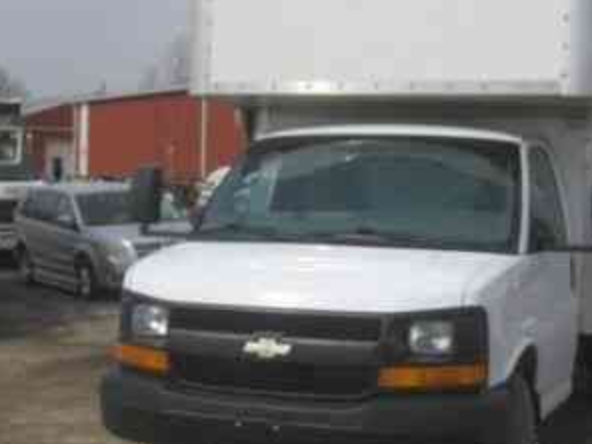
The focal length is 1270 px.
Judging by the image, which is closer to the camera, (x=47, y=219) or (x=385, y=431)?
(x=385, y=431)

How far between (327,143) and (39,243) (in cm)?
1200

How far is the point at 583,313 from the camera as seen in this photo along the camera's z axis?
7.81 meters

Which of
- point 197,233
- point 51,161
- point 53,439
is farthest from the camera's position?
point 51,161

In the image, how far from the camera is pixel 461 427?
5.71m

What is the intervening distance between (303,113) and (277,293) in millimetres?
2476

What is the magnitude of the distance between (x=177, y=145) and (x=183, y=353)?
38.5m

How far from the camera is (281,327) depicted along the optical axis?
586cm

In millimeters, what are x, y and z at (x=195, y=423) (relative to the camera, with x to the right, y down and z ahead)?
(-468, 937, 5999)

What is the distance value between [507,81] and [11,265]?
55.1ft

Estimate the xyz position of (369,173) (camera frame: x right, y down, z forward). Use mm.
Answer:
(402, -270, 6991)

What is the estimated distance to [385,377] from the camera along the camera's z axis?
226 inches

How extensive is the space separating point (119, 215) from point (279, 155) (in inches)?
421

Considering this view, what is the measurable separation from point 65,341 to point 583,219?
7108mm

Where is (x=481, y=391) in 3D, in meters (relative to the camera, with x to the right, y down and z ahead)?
(0.85, 0.78, 5.81)

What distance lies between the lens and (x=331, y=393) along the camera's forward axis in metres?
5.84

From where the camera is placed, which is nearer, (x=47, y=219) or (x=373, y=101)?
(x=373, y=101)

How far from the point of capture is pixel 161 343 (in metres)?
6.15

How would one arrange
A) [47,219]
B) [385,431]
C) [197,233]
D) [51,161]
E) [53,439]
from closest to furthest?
[385,431] < [197,233] < [53,439] < [47,219] < [51,161]

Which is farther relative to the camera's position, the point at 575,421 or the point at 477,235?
the point at 575,421

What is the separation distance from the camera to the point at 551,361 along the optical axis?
22.7 feet

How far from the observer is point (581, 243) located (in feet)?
25.1

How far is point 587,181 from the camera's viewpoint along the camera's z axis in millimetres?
7629
